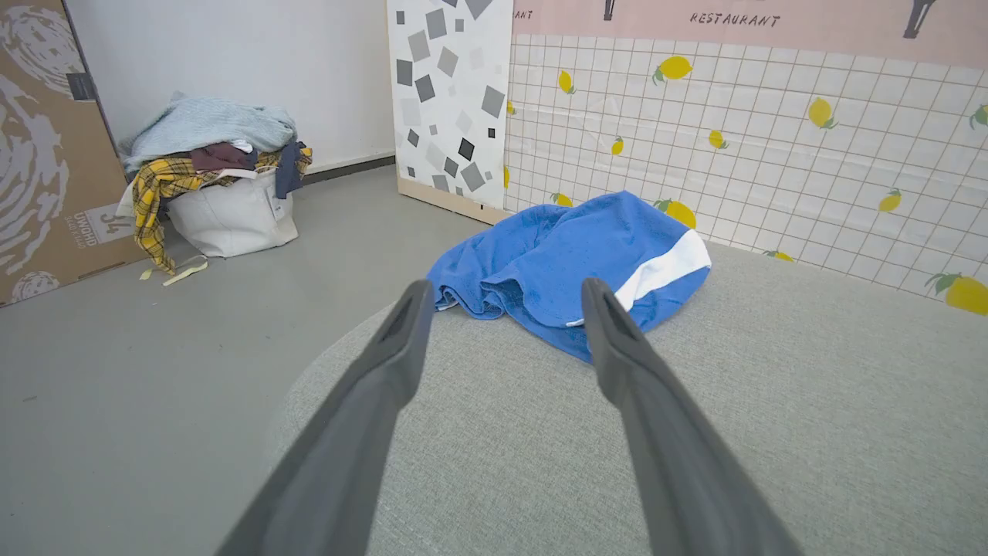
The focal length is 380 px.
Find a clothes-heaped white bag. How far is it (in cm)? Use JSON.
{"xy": [232, 219], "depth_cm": 112.4}
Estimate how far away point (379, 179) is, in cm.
185.8
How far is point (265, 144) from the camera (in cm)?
112.0
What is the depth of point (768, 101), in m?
0.78
